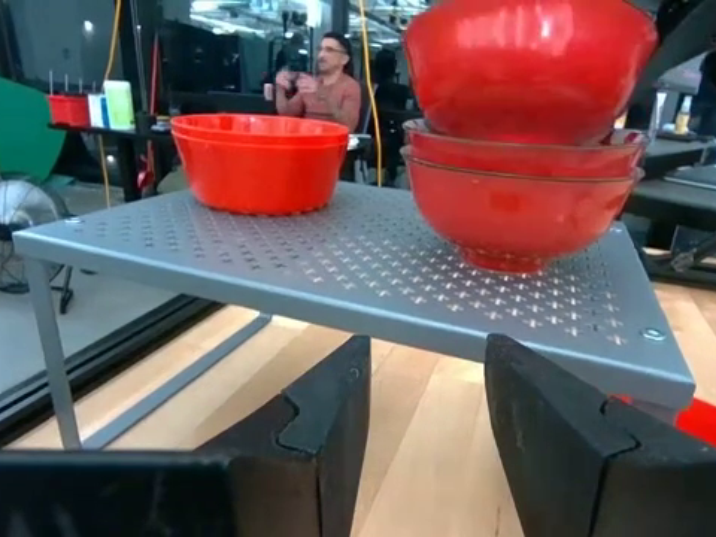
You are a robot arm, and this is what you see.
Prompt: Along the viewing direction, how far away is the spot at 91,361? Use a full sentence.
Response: The spot at 91,361 has a depth from the camera of 0.416 metres.

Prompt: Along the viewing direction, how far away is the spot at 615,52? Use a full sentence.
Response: The spot at 615,52 has a depth from the camera of 0.192 metres.

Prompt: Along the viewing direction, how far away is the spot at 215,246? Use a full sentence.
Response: The spot at 215,246 has a depth from the camera of 0.267 metres.

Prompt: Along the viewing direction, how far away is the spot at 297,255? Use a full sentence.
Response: The spot at 297,255 has a depth from the camera of 0.260 metres.

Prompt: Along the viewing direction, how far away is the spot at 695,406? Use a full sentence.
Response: The spot at 695,406 has a depth from the camera of 0.327 metres.

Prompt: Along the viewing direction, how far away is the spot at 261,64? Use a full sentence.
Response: The spot at 261,64 has a depth from the camera of 3.428 metres.

